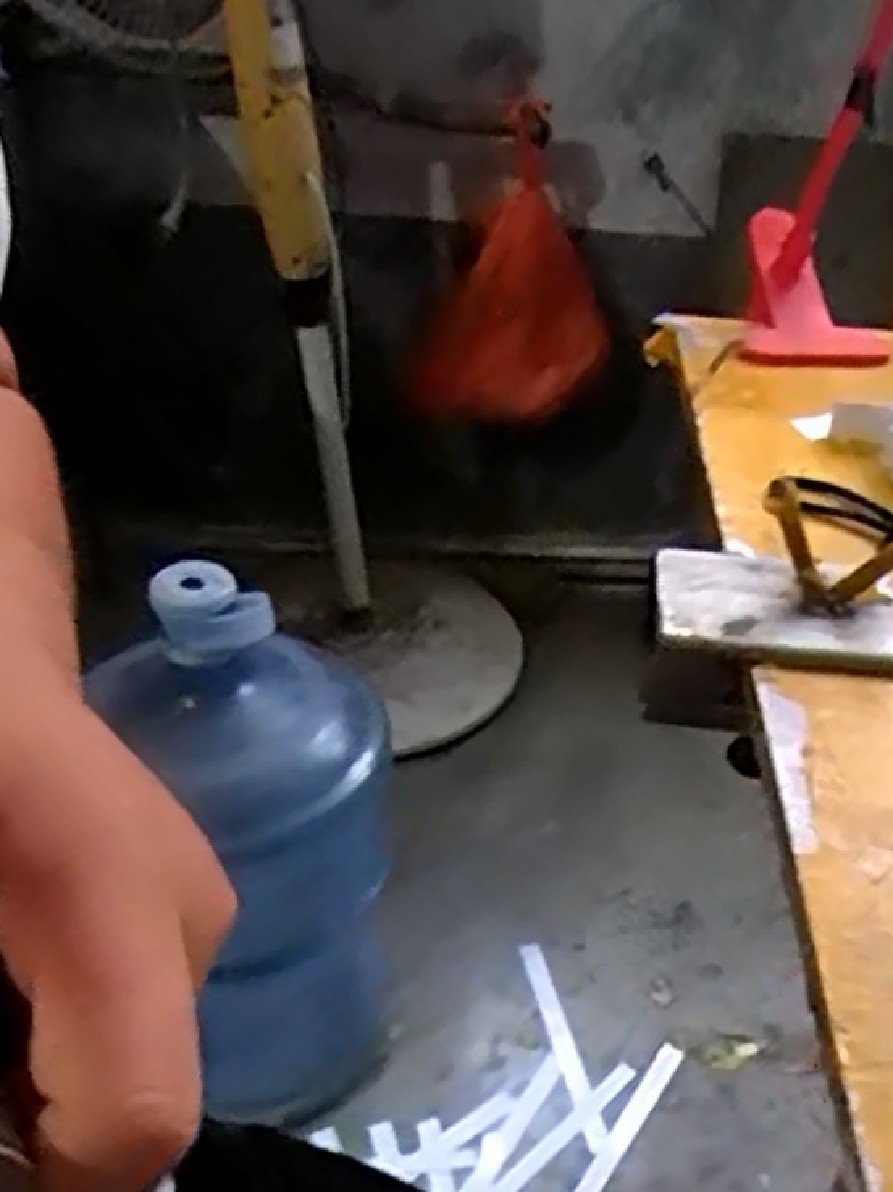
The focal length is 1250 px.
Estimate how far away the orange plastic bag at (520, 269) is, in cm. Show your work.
Opposite edges: (544, 105), (425, 414)
Real size: about 40.9 cm
Apparent size = sqrt((544 - 425)^2 + (414 - 105)^2) = 331 px
Depth = focal length * real size / apparent size = 1250 * 40.9 / 331 = 154.5 cm
